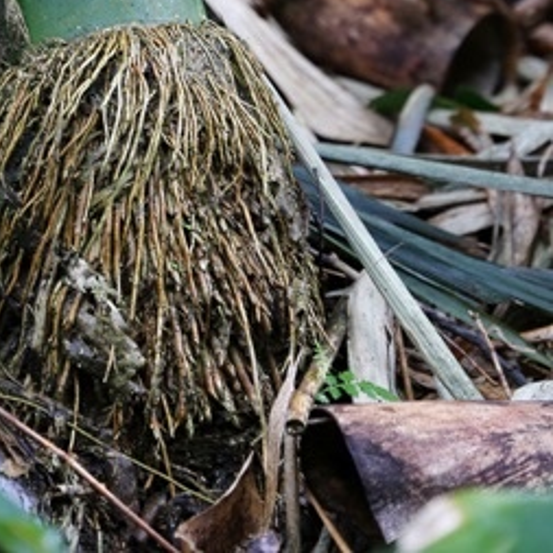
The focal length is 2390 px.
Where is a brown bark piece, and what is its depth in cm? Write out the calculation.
Pixel: (394, 31)
Opposite edges: (267, 3), (512, 57)
Size in the image = √((512 − 267)² + (57 − 3)²) = 251 px
Actual size ≈ 16.0 cm
Distance from the camera = focal length × actual size ÷ size in the image = 2390 × 16.0 ÷ 251 = 152.4 cm
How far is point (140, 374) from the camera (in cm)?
103.3
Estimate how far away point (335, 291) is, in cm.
114.6
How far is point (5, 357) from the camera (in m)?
1.05
